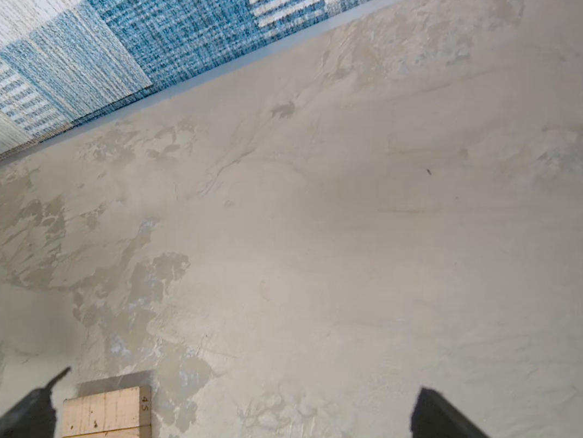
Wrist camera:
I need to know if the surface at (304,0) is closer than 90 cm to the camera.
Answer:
Yes.
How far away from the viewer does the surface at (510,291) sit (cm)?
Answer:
Around 23.6 cm.
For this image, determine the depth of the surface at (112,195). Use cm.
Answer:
The surface at (112,195) sits about 35.9 cm away.
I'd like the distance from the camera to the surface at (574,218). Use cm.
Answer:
Roughly 24.1 cm from the viewpoint.
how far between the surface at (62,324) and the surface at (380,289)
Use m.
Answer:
Close to 0.283 m.
